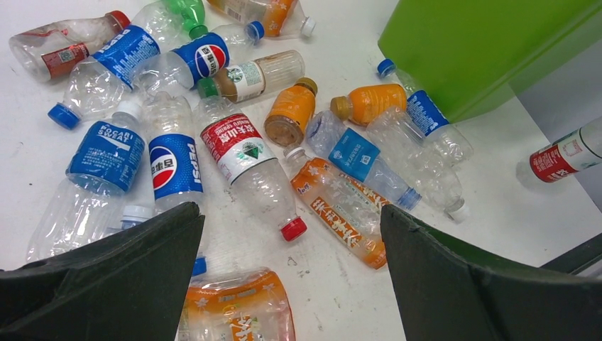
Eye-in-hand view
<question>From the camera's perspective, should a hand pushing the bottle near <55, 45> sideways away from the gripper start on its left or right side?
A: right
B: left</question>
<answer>A: right</answer>
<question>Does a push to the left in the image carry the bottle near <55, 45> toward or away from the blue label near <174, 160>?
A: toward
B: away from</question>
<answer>B: away from</answer>
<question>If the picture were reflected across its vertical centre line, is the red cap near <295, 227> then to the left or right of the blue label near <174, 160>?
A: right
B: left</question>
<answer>B: left</answer>
